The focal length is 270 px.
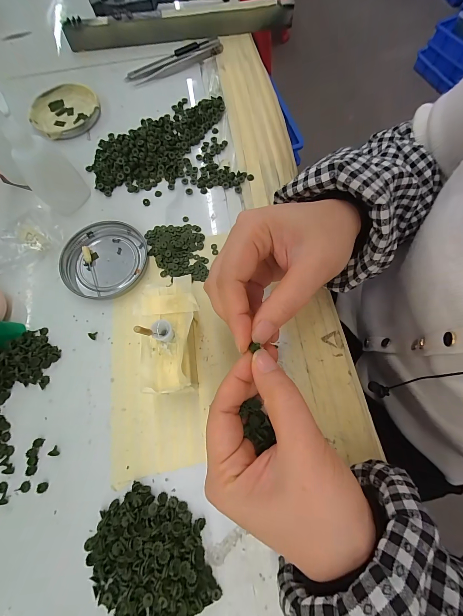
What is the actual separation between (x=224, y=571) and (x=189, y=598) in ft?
0.08

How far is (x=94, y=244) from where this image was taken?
0.26m

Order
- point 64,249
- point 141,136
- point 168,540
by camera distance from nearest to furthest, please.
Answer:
point 168,540 → point 64,249 → point 141,136

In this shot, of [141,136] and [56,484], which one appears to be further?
[141,136]

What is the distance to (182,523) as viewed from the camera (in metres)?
0.18

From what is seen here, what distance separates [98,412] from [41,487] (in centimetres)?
6.0

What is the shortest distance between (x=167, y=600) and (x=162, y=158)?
1.188ft

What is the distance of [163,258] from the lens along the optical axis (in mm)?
251

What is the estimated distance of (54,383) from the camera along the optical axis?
0.729 ft

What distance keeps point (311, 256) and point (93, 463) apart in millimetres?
217

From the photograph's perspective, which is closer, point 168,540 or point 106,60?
point 168,540

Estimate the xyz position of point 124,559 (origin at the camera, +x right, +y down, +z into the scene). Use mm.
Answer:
(-70, 163, 174)

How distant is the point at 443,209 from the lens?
8.14 inches

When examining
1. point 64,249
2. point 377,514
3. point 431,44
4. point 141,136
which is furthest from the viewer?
point 431,44

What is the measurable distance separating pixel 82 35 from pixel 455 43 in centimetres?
178.4

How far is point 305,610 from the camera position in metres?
0.12

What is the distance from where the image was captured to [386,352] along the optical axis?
0.29 metres

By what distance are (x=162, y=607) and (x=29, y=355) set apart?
20.2cm

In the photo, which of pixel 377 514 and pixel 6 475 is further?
pixel 6 475

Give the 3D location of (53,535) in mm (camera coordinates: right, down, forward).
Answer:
(-125, 160, 189)

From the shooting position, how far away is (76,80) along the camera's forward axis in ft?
1.10

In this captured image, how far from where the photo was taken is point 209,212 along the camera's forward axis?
0.893ft

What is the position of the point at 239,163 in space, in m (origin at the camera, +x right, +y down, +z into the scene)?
(0.008, -0.156, 0.287)
